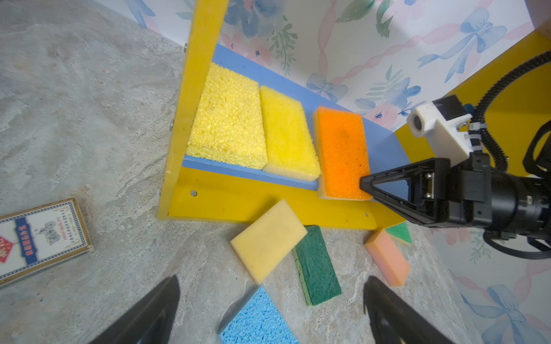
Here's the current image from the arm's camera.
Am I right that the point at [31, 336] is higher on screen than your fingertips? No.
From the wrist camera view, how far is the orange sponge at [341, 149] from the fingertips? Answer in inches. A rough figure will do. The orange sponge at [341, 149] is 8 in away.
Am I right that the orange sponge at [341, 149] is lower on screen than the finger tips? No.
